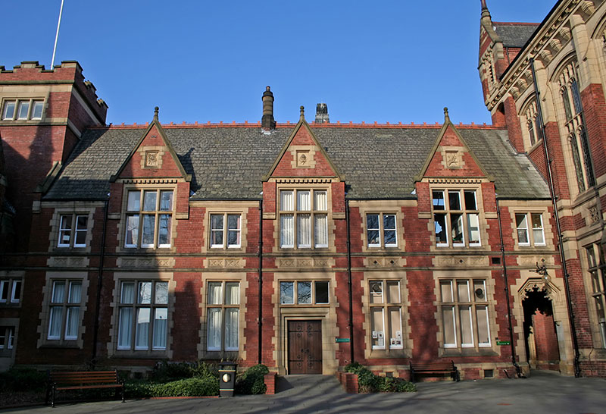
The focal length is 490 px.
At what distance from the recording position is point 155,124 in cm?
2364

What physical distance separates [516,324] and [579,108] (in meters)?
9.83

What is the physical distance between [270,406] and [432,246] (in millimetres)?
10946

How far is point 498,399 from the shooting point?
14828 mm

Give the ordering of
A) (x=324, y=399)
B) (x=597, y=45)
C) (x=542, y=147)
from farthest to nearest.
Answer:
1. (x=542, y=147)
2. (x=597, y=45)
3. (x=324, y=399)

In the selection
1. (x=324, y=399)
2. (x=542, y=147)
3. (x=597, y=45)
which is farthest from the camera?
(x=542, y=147)

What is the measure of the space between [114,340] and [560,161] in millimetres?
21484

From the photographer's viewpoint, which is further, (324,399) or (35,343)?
(35,343)

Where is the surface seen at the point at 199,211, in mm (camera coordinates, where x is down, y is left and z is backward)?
(190, 4714, -22312)

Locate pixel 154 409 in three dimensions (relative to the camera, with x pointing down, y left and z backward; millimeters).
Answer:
(5744, 4198, -13875)

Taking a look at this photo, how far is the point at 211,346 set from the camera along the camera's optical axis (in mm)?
20859

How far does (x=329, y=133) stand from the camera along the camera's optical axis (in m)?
27.8

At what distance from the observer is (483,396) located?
1545 cm

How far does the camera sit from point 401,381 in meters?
17.2

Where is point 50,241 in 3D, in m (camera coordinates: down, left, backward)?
(1.54, 11.27, -21.84)

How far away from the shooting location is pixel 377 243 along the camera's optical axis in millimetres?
22203

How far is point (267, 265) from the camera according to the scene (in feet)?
70.9

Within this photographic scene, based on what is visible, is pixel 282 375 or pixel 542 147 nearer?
pixel 282 375

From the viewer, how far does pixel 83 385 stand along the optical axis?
1583 cm

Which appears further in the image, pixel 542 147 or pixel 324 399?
pixel 542 147

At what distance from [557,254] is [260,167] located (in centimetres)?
1443

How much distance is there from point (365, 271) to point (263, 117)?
11553 millimetres

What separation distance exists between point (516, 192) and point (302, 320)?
1182 centimetres
